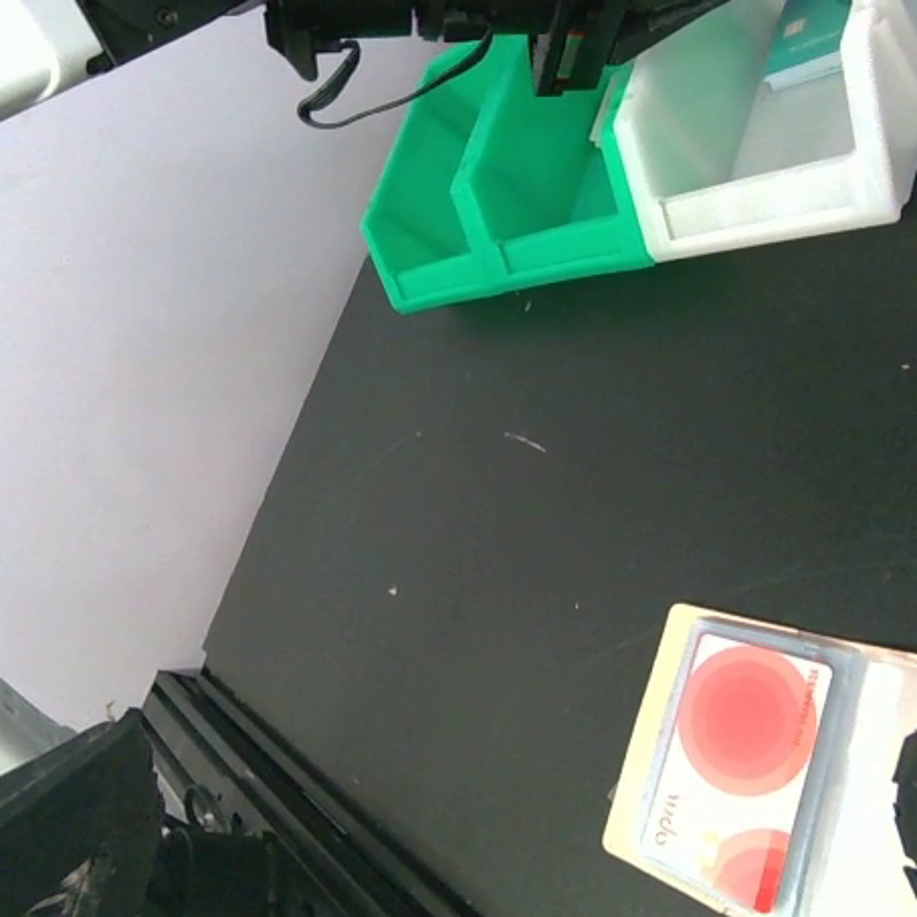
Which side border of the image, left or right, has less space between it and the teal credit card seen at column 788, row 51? right
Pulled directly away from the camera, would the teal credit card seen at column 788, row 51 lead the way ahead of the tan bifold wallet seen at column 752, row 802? yes
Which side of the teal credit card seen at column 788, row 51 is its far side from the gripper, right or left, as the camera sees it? right
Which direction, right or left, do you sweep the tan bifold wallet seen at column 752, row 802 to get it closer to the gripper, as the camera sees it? left
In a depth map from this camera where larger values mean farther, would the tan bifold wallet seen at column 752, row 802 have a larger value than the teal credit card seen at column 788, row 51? no
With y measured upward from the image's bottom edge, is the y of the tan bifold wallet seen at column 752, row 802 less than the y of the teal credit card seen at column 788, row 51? yes
